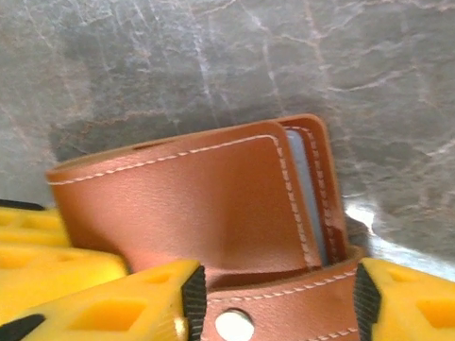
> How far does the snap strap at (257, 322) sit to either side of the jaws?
0.6 centimetres left
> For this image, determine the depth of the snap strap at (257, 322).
9.7 centimetres
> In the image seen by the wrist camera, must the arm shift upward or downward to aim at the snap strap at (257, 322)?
Down
